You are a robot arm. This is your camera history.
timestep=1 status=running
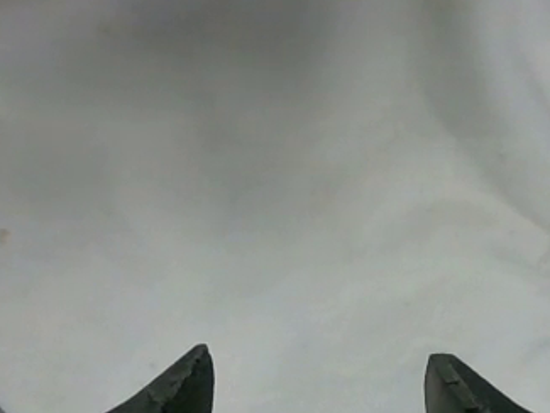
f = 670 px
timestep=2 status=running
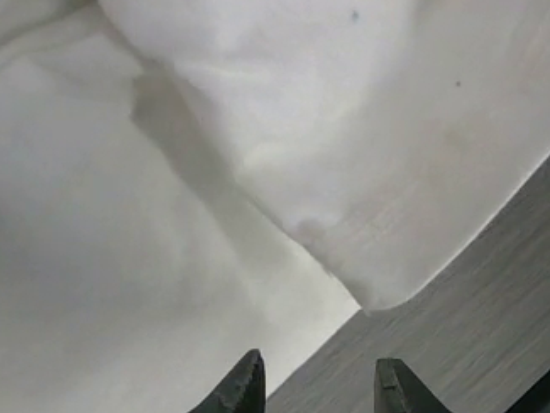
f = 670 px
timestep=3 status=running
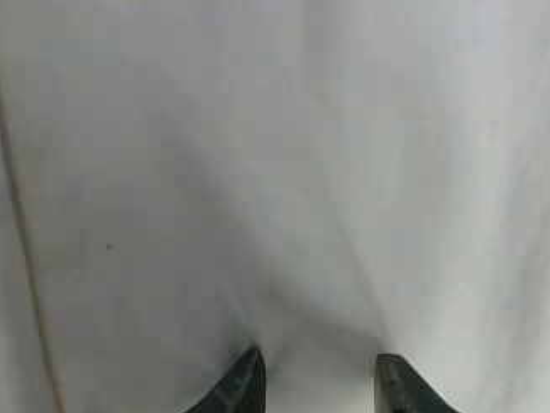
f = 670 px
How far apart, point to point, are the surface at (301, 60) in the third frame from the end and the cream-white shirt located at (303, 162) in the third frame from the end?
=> 0.030 m
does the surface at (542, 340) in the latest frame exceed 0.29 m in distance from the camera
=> no
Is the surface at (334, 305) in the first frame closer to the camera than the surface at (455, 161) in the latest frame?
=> no
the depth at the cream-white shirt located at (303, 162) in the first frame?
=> 0.200 m
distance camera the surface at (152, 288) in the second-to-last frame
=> 0.159 m
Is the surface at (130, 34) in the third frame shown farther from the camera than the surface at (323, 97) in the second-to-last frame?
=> no
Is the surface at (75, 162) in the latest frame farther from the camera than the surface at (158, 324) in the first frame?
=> no
